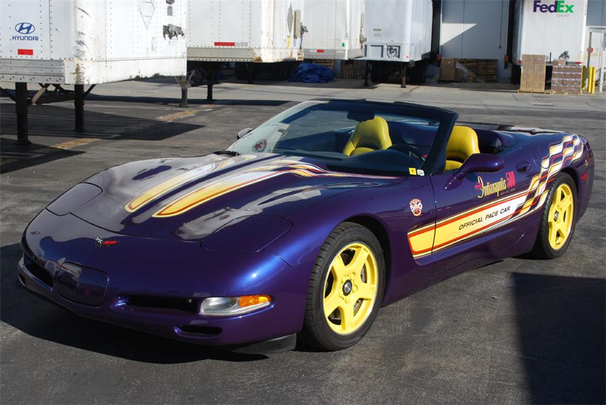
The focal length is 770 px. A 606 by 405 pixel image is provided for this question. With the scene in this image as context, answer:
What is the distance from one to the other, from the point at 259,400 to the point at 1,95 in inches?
724

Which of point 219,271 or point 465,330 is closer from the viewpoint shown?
point 219,271

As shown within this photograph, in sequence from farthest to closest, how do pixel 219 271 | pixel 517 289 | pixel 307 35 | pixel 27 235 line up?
pixel 307 35 → pixel 517 289 → pixel 27 235 → pixel 219 271

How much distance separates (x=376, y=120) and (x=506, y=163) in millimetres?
968

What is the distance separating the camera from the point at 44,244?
4.00m

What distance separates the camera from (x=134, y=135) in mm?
13430

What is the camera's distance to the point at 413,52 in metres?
26.1

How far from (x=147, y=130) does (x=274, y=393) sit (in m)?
11.3

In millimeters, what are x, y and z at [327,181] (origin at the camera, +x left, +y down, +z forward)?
(-140, -118, 4395)

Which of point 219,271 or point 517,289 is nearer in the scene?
point 219,271

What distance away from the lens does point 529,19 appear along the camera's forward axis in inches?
1072

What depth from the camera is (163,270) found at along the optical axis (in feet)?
11.6

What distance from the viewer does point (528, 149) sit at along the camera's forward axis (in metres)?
5.70

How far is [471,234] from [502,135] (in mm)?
1399

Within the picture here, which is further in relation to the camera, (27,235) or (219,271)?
(27,235)

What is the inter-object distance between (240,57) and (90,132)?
4217 mm

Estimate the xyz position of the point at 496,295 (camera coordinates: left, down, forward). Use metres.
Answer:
(-1.29, 0.62, 5.13)

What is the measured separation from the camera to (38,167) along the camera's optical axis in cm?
988

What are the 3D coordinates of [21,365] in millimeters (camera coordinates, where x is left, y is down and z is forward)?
(1396, 812, 3816)

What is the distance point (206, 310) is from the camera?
3.48 m

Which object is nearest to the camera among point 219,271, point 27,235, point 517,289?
point 219,271

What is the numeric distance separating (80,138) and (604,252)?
9098 mm

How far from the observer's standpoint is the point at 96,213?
13.6 ft
